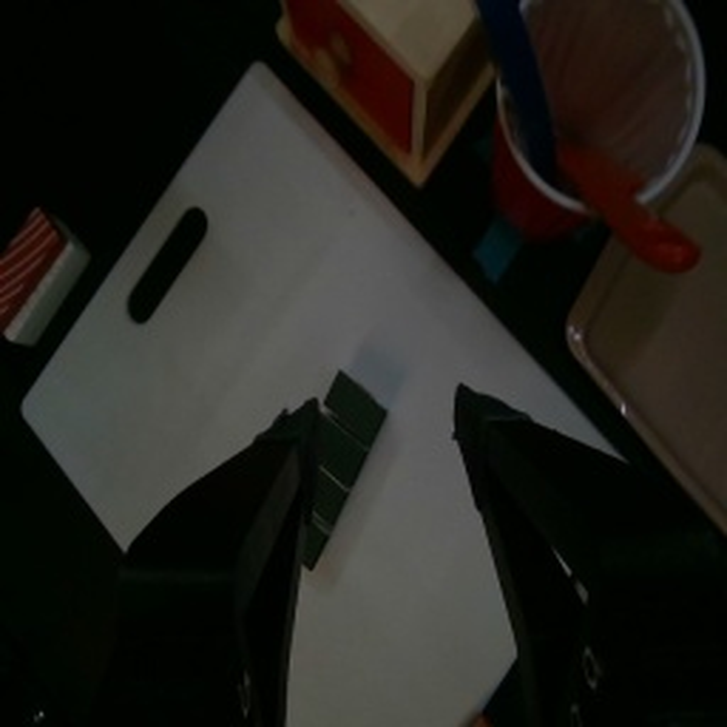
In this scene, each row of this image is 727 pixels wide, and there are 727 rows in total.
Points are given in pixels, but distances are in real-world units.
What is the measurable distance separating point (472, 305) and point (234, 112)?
0.235 metres

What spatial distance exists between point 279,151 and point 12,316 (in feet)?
0.771

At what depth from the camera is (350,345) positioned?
1.140 ft

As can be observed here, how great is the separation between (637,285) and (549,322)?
69mm

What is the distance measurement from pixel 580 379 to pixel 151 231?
35.5 cm

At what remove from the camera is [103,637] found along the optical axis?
0.334 metres

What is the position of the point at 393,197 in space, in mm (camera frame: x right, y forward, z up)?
(22, 357, 101)

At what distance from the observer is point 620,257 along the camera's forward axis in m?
0.331

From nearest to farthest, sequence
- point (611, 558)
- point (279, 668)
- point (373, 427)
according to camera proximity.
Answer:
1. point (611, 558)
2. point (279, 668)
3. point (373, 427)

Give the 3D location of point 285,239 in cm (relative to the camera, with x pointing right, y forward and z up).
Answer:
(-6.6, 36.0, 7.6)

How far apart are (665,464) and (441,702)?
20.6 centimetres

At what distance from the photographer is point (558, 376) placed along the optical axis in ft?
1.088

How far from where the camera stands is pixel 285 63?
37.9 cm

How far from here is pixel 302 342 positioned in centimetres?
35.0

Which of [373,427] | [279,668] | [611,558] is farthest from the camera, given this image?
[373,427]

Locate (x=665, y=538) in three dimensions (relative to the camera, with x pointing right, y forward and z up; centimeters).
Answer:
(4.9, 7.1, -2.1)

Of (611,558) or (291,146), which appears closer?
(611,558)

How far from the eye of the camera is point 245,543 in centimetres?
7.5

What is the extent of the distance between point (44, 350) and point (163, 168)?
0.150 meters

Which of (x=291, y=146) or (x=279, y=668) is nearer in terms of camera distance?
(x=279, y=668)

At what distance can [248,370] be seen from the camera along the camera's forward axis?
13.82 inches

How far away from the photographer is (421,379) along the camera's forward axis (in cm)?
34.2

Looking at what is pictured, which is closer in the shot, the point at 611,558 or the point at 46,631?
the point at 611,558
